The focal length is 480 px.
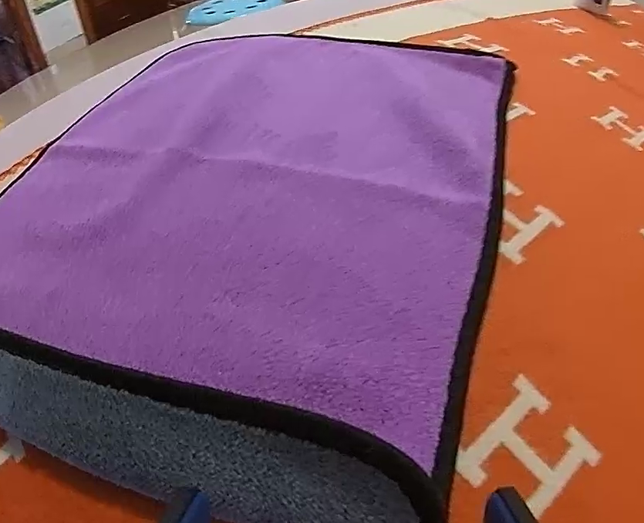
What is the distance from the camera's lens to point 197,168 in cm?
24.6

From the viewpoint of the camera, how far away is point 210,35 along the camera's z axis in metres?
0.408

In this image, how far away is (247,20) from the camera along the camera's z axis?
43.1cm

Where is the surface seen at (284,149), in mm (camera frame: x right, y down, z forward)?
(-20, -62, 252)

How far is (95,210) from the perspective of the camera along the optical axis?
0.758 ft

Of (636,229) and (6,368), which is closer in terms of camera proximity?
(6,368)

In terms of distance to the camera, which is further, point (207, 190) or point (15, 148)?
point (15, 148)

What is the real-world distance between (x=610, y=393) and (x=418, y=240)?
104 mm

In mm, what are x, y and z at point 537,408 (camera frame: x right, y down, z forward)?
(79, 51, 153)

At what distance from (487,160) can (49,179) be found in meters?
0.255

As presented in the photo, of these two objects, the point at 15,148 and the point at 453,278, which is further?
the point at 15,148

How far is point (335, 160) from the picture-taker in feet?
0.798

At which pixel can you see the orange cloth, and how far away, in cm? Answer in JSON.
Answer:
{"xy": [638, 316], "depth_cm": 17.9}

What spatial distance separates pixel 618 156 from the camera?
0.869 ft

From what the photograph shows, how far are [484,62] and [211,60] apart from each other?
0.205 m

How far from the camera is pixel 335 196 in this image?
22.4 centimetres

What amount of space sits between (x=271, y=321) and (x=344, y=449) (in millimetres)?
71

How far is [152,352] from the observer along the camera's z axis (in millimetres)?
170
